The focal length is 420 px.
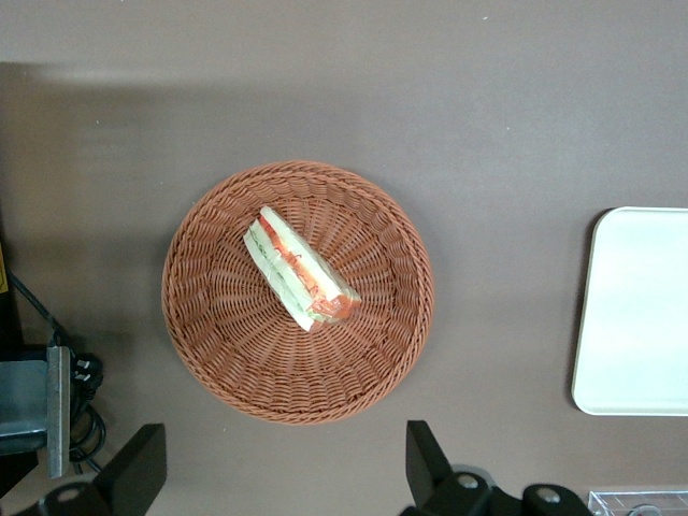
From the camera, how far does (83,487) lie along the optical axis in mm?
100

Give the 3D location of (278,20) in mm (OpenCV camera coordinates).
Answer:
(-74, -263, 449)

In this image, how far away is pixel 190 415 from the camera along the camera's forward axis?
531mm

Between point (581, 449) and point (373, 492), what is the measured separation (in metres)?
0.28

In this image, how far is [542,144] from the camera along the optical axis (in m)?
0.48

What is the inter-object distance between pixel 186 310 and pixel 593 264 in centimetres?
47.7

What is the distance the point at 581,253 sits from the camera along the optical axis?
0.50m

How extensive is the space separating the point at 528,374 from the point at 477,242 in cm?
18.5

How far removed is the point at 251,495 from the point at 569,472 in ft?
1.40

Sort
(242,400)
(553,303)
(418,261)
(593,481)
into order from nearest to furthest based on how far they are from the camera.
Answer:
(418,261), (242,400), (553,303), (593,481)

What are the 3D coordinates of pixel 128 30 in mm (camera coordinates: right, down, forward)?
(-237, -252, 448)

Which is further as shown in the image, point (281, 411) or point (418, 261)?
point (281, 411)

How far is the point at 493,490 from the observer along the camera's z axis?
4.04 inches

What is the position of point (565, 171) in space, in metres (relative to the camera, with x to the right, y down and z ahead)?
(0.255, -0.107, 0.483)

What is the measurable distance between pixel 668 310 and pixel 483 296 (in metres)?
0.23

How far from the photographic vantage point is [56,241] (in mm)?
488

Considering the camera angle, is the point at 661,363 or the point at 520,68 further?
the point at 661,363

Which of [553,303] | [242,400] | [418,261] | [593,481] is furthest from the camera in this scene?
[593,481]

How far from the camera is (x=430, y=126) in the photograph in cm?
47.1

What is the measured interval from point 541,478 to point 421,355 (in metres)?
0.24

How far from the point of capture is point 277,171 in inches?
16.61

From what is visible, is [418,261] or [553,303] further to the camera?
[553,303]

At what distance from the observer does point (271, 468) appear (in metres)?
0.55
